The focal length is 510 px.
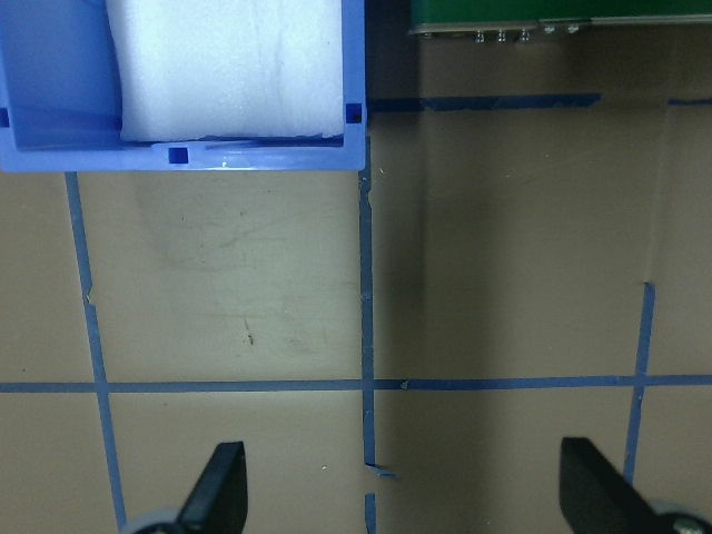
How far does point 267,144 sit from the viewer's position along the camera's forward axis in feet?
1.234

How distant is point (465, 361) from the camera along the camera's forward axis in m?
0.449

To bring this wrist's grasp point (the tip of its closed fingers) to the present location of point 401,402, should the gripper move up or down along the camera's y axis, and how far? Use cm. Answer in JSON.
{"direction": "down", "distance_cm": 6.3}

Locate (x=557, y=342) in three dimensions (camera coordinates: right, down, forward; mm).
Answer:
(170, 66, 444)

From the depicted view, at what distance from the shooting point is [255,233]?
42.4cm

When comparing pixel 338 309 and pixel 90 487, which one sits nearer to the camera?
pixel 338 309

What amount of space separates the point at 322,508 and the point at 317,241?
10.20 inches

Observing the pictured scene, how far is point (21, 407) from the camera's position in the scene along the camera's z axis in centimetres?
46.7

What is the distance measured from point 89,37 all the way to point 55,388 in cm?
30.4

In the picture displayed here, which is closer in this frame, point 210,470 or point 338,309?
point 210,470

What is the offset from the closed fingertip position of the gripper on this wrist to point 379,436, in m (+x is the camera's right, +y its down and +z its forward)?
(0.005, 0.097, 0.309)

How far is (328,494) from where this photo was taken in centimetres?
48.5

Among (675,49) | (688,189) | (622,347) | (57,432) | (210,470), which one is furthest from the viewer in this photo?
(57,432)

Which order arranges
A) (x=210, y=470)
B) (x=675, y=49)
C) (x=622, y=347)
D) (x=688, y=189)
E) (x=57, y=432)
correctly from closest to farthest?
1. (x=210, y=470)
2. (x=675, y=49)
3. (x=688, y=189)
4. (x=622, y=347)
5. (x=57, y=432)

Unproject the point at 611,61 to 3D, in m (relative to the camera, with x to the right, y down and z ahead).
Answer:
(0.189, -0.154, 0.387)

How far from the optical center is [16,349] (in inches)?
17.83

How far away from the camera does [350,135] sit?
0.269 meters

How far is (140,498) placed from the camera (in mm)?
489

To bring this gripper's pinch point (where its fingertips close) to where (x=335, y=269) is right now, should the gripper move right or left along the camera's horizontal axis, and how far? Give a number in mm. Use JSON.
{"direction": "left", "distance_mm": 33}

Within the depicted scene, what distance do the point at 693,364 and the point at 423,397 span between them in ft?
0.778

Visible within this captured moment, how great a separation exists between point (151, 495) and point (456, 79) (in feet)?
1.515

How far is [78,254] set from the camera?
430 millimetres

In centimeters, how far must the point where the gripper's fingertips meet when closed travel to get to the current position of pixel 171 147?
19.8

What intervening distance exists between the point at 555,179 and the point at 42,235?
1.385ft

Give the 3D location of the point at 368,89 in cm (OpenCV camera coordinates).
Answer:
(0.6, -13.6, 39.5)

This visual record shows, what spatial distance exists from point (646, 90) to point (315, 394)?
36.5 centimetres

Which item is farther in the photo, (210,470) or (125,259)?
(125,259)
